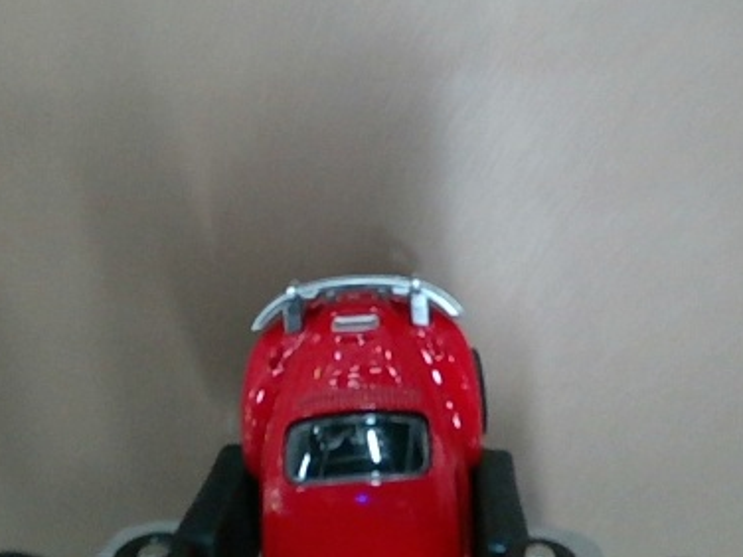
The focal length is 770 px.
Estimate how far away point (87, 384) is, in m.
0.171
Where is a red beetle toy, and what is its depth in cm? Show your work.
Position in the image: (362, 498)
Edge pixels: (257, 482), (471, 482)
Size in the image = 471 - 257 = 214 px
True size ≈ 3.8 cm
Depth = focal length · true size / size in the image = 770 · 3.8 / 214 = 13.7 cm
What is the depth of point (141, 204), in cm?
16.7
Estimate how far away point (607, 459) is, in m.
0.183
